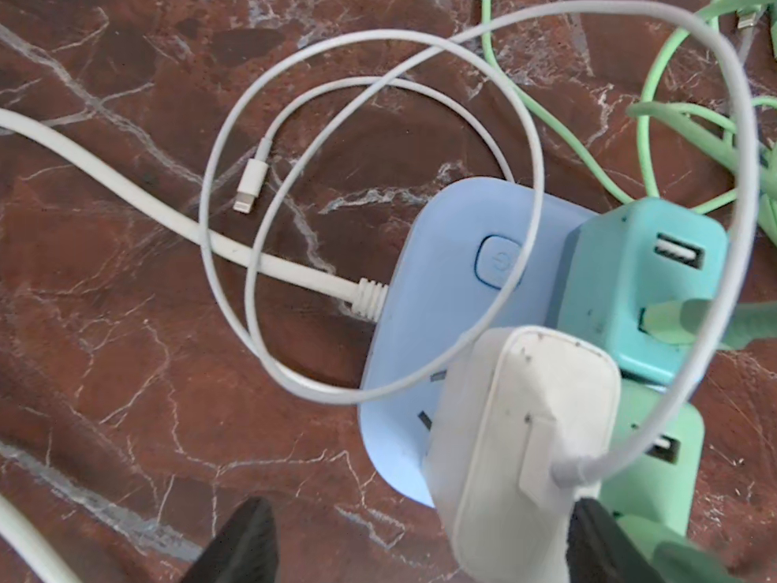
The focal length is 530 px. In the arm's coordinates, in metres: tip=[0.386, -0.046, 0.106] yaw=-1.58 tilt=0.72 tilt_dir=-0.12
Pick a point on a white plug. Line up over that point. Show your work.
White plug: pixel (529, 461)
Where the gripper would land: (395, 472)
Error right in the image ~ 0.022 m
Error up in the image ~ 0.011 m
Image right, in the arm's axes = (cos(yaw), sin(yaw)) = (cos(-1.58), sin(-1.58)) = (-0.009, -1.000)
Image up, in the arm's axes = (-sin(yaw), cos(yaw)) = (1.000, -0.009)
Move = error right * image right + error up * image up = 0.022 * (-0.009, -1.000) + 0.011 * (1.000, -0.009) = (0.011, -0.022) m
Goal = tip + move = (0.386, -0.046) + (0.011, -0.022) = (0.397, -0.068) m
Length of the move = sqrt(0.011**2 + (-0.022)**2) = 0.025 m
Already lined up (within 0.02 m)? 0.025 >= 0.02, so no
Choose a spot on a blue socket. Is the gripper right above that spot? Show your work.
Blue socket: pixel (456, 282)
Where the gripper would land: (395, 472)
Error right in the image ~ 0.019 m
Error up in the image ~ 0.052 m
Image right, in the arm's axes = (cos(yaw), sin(yaw)) = (cos(-1.58), sin(-1.58)) = (-0.009, -1.000)
Image up, in the arm's axes = (-sin(yaw), cos(yaw)) = (1.000, -0.009)
Move = error right * image right + error up * image up = 0.019 * (-0.009, -1.000) + 0.052 * (1.000, -0.009) = (0.052, -0.019) m
Goal = tip + move = (0.386, -0.046) + (0.052, -0.019) = (0.438, -0.065) m
Length of the move = sqrt(0.052**2 + (-0.019)**2) = 0.055 m
Lined up (within 0.02 m)? 0.055 >= 0.02, so no
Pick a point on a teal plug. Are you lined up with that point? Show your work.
Teal plug: pixel (628, 282)
Where the gripper would land: (395, 472)
Error right in the image ~ 0.052 m
Error up in the image ~ 0.045 m
Image right, in the arm's axes = (cos(yaw), sin(yaw)) = (cos(-1.58), sin(-1.58)) = (-0.009, -1.000)
Image up, in the arm's axes = (-sin(yaw), cos(yaw)) = (1.000, -0.009)
Move = error right * image right + error up * image up = 0.052 * (-0.009, -1.000) + 0.045 * (1.000, -0.009) = (0.045, -0.052) m
Goal = tip + move = (0.386, -0.046) + (0.045, -0.052) = (0.431, -0.098) m
Length of the move = sqrt(0.045**2 + (-0.052)**2) = 0.069 m
Lined up (within 0.02 m)? 0.069 >= 0.02, so no
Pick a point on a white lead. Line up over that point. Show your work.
White lead: pixel (253, 179)
Where the gripper would land: (395, 472)
Error right in the image ~ -0.051 m
Error up in the image ~ 0.091 m
Image right, in the arm's axes = (cos(yaw), sin(yaw)) = (cos(-1.58), sin(-1.58)) = (-0.009, -1.000)
Image up, in the arm's axes = (-sin(yaw), cos(yaw)) = (1.000, -0.009)
Move = error right * image right + error up * image up = -0.051 * (-0.009, -1.000) + 0.091 * (1.000, -0.009) = (0.091, 0.050) m
Goal = tip + move = (0.386, -0.046) + (0.091, 0.050) = (0.477, 0.004) m
Length of the move = sqrt(0.091**2 + 0.050**2) = 0.104 m
Already lined up (within 0.02 m)? 0.104 >= 0.02, so no
